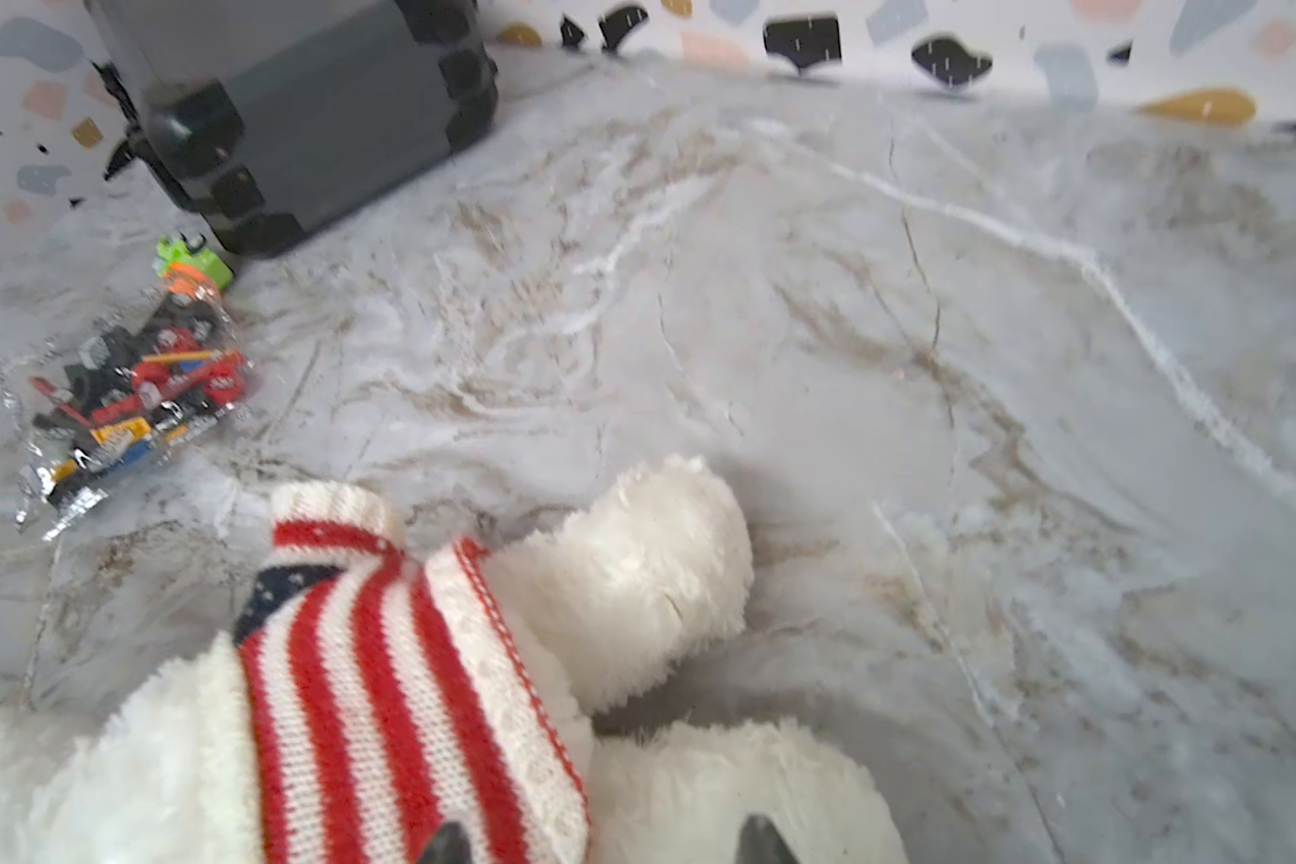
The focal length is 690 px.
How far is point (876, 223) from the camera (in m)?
0.38
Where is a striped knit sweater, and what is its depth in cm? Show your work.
Location: (406, 736)
Edges: (260, 797), (575, 772)
Span in pixels = √((575 − 260)² + (797 − 772)²) = 316 px
Physical span ≈ 6.9 cm
Depth = focal length × physical span / span in pixels = 690 × 6.9 / 316 = 15.1 cm
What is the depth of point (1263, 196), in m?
0.34
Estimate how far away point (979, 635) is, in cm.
24.7
